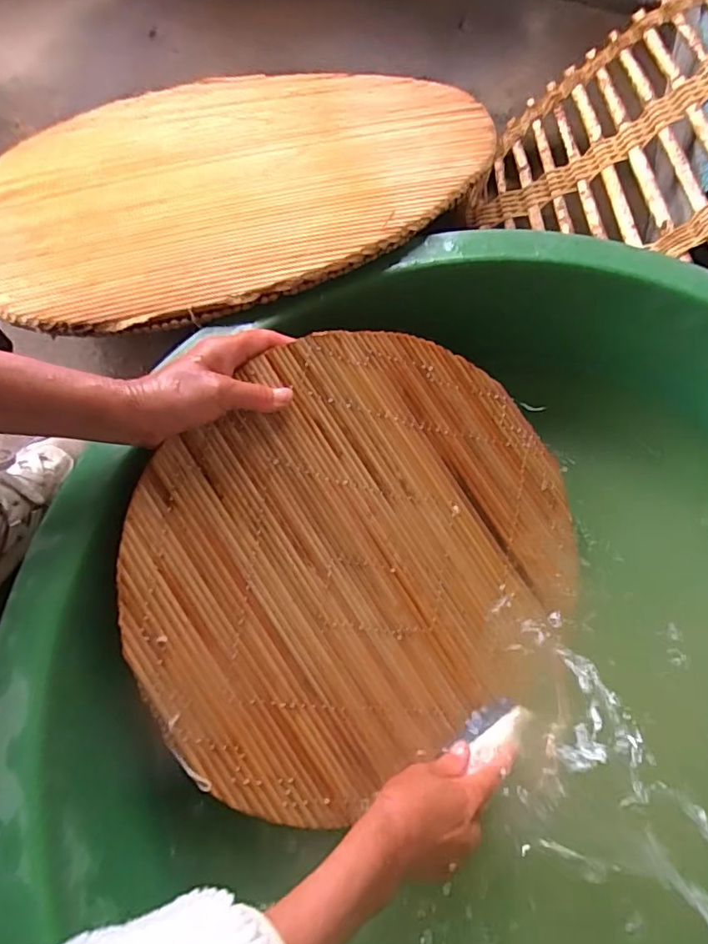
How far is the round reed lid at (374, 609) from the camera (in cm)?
44.9
